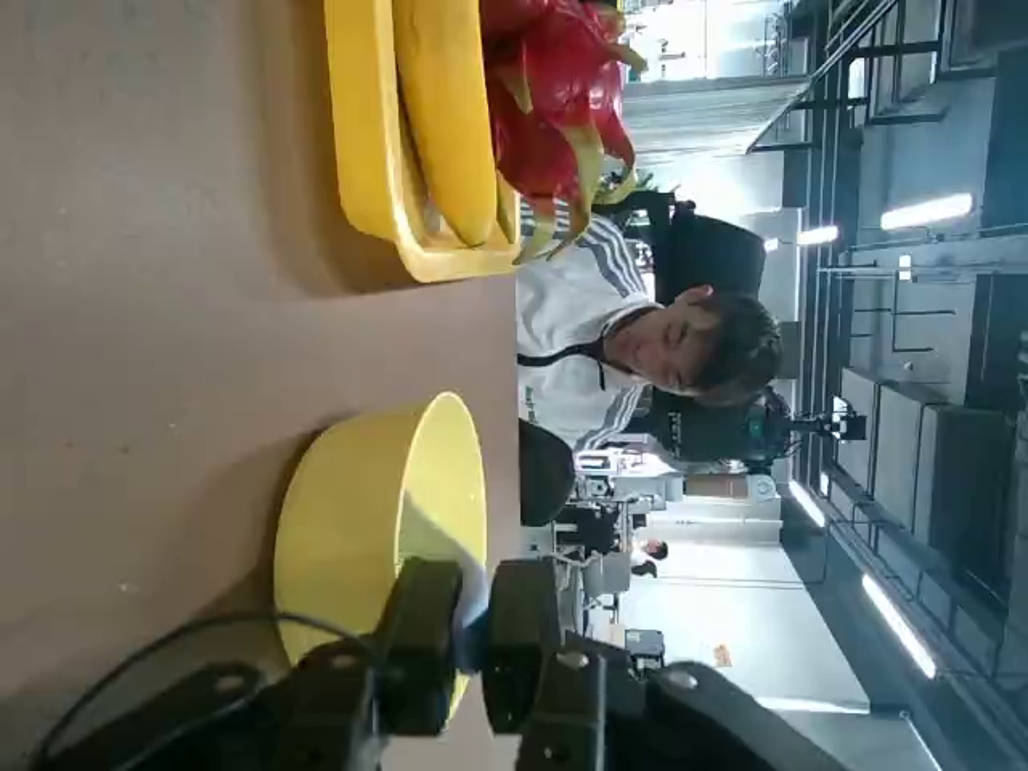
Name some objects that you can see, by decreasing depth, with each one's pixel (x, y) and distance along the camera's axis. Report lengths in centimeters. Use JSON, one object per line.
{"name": "grey curtain", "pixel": [665, 121], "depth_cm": 593.3}
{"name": "black office chair", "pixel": [546, 469], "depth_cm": 72.3}
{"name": "red dragon fruit", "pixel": [554, 85], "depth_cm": 33.2}
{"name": "yellow banana", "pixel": [437, 42], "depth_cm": 26.6}
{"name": "yellow plastic tray", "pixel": [381, 185], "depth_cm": 22.4}
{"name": "yellow bowl", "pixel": [341, 526], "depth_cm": 18.4}

